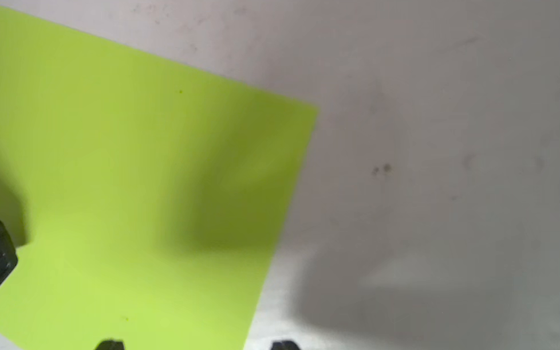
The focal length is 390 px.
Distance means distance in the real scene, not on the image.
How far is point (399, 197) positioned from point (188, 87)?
0.059 m

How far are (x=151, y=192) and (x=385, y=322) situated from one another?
0.232 ft

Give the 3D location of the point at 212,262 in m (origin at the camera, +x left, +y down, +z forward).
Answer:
(0.021, 0.024, 0.115)

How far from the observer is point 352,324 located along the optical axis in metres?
0.111

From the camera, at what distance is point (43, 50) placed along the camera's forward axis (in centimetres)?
10.7

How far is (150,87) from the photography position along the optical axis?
0.343 feet

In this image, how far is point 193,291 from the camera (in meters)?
0.119

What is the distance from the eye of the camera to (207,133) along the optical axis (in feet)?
0.346

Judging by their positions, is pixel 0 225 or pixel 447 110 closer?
pixel 447 110

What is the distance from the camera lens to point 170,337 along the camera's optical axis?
12.4 cm

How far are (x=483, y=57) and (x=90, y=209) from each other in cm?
11.3

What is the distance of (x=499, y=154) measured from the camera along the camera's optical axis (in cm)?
9.5

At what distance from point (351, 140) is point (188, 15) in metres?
0.051

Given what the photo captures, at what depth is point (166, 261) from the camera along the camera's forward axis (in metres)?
0.118

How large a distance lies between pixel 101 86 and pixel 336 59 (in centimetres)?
6.7

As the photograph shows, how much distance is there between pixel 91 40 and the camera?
0.339 ft

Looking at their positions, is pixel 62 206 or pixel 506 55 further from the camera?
pixel 62 206

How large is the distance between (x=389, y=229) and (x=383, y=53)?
0.039 metres

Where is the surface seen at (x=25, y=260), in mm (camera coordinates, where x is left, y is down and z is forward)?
(95, 30, 130)

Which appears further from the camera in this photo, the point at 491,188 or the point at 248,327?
the point at 248,327

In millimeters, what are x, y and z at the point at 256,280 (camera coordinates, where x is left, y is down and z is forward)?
(8, 28, 114)
